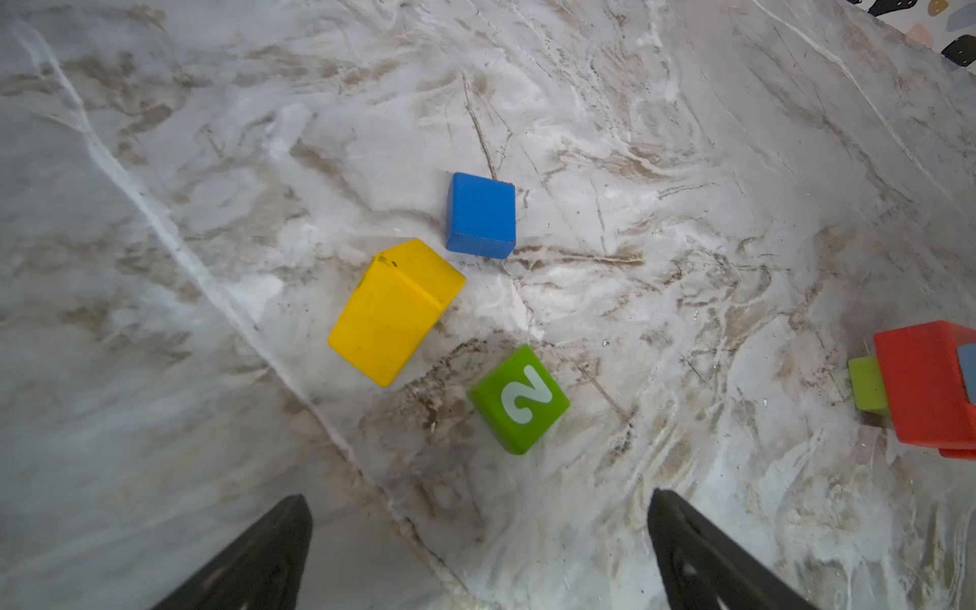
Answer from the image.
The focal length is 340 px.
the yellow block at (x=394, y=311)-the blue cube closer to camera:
The yellow block.
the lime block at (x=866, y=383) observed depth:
8 inches.
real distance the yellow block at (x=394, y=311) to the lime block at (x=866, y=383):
11 inches.
